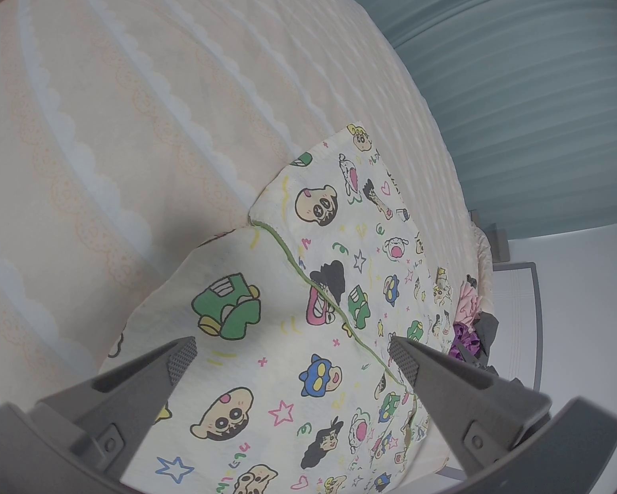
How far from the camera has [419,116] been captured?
613mm

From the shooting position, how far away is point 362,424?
0.212 meters

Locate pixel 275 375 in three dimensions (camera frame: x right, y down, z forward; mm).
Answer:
(-25, 102, 147)

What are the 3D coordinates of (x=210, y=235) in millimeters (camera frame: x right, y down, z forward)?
(-65, -7, 129)

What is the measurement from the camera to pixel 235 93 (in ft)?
0.500

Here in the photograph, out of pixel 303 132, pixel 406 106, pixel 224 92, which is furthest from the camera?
pixel 406 106

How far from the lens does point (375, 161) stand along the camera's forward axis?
0.289m

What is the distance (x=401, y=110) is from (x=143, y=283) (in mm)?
645

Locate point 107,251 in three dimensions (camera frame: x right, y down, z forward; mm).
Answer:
(-112, 3, 84)

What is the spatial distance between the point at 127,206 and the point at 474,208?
1.960 meters

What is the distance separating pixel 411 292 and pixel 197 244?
32.7 cm

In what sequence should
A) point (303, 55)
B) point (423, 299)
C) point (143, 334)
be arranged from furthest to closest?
point (423, 299)
point (303, 55)
point (143, 334)

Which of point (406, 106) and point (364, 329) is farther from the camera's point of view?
point (406, 106)

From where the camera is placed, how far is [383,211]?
0.938 feet

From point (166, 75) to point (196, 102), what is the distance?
0.121ft

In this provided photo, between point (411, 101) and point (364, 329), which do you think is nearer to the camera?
point (364, 329)

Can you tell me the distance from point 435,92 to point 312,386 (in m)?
1.545

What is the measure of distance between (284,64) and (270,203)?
19.5cm

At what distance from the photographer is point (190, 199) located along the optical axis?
0.122m

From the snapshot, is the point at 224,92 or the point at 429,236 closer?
the point at 224,92

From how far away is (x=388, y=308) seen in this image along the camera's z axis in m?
0.270

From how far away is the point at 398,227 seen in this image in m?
0.307

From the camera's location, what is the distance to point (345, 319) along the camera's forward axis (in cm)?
19.7
